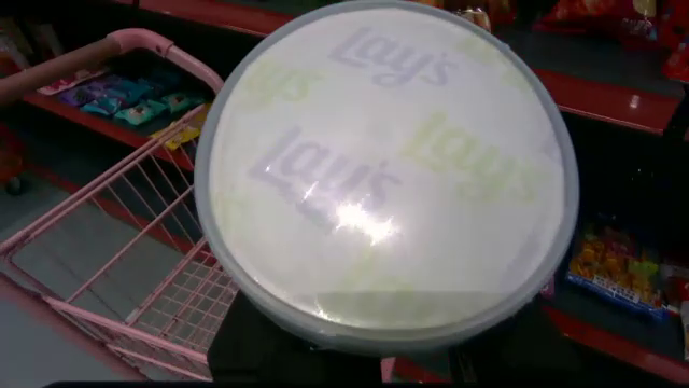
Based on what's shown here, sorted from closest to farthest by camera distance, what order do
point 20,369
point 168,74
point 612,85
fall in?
point 612,85 < point 20,369 < point 168,74

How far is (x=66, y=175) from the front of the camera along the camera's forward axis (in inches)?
64.14

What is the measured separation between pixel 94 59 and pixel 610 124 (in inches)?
29.67

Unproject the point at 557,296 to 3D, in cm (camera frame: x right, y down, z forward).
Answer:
(40.5, 18.7, 65.8)

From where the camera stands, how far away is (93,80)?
1343 mm

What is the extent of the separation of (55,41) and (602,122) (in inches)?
69.67

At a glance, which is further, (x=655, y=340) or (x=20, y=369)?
(x=20, y=369)

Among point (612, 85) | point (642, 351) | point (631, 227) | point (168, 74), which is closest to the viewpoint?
point (612, 85)

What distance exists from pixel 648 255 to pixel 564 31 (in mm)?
488

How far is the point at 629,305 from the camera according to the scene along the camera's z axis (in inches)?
24.53

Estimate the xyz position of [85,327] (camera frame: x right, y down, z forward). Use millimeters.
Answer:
(-315, 158, 426)

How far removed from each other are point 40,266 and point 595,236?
1.850 metres

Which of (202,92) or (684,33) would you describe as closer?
(684,33)

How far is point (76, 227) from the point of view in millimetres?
1515

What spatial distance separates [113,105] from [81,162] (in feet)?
2.080

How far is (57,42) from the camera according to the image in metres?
1.342

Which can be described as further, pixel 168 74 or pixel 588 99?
pixel 168 74

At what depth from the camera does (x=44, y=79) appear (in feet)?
1.755

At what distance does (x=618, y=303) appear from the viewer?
24.85 inches

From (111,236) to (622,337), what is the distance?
1688mm

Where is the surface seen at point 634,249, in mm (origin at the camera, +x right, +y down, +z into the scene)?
(592, 104, 704)

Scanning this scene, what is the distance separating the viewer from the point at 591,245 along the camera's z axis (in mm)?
707

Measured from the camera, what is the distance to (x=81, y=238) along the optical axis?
4.800 feet
